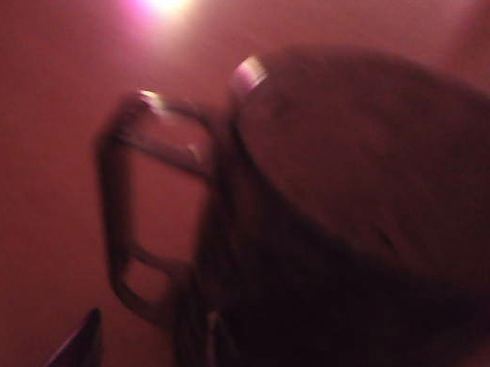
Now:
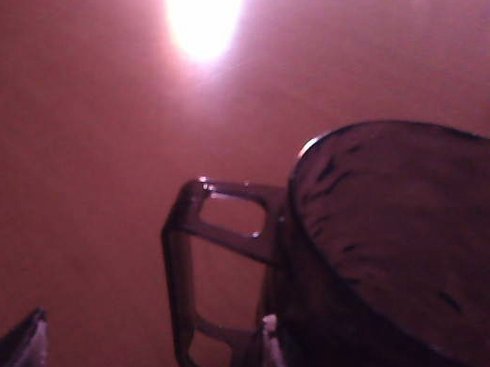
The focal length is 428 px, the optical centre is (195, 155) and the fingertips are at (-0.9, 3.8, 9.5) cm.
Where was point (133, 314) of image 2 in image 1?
[78, 246]
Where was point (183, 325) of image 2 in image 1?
[119, 251]
